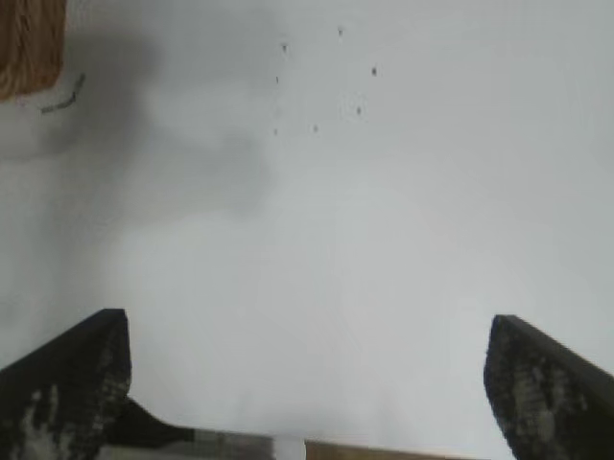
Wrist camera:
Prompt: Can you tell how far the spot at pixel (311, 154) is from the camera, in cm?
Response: roughly 38.2 centimeters

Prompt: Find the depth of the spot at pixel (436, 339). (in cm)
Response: roughly 36.4 centimeters

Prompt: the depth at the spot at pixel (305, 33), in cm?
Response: roughly 39.0 centimeters

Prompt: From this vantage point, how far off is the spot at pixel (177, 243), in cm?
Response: roughly 38.1 centimeters

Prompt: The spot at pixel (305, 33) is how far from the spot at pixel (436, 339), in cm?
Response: roughly 25.7 centimeters

